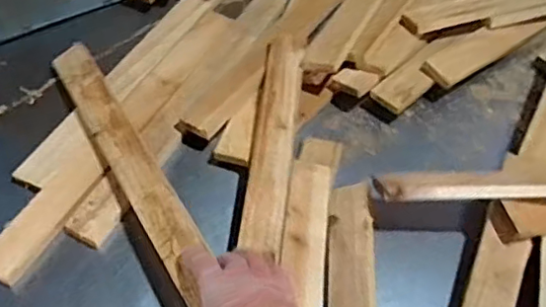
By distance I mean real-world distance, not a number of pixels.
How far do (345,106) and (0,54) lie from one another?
525 millimetres

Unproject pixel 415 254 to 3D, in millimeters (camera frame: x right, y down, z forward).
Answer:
(172, 122, 721)

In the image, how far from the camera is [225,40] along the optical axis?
2.935 ft

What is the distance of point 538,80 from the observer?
927 millimetres

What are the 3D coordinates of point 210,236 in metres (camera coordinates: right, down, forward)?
(-0.076, 0.102, 0.717)

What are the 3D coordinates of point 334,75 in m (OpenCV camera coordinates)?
(0.086, -0.110, 0.838)

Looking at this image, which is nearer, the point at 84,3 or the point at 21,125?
the point at 21,125

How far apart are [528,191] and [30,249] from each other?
56.5 cm

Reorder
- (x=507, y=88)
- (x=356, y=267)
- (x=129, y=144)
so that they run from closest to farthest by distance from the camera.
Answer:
(x=356, y=267) < (x=129, y=144) < (x=507, y=88)

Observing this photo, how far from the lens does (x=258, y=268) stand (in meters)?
0.585

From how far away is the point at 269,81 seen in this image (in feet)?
2.651

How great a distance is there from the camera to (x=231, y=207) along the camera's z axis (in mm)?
737

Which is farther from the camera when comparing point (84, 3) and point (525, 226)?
point (84, 3)

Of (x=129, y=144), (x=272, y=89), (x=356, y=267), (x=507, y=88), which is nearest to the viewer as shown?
(x=356, y=267)

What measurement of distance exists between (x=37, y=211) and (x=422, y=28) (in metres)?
0.637

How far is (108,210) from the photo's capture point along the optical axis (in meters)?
0.700

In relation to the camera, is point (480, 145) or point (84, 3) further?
point (84, 3)

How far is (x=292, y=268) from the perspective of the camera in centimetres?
65.3

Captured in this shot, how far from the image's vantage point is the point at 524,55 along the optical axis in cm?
96.2

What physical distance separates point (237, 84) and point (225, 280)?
0.346m

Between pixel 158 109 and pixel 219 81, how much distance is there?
0.313 ft

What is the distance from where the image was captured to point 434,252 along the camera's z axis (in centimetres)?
72.3

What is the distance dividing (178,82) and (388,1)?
35.1 centimetres
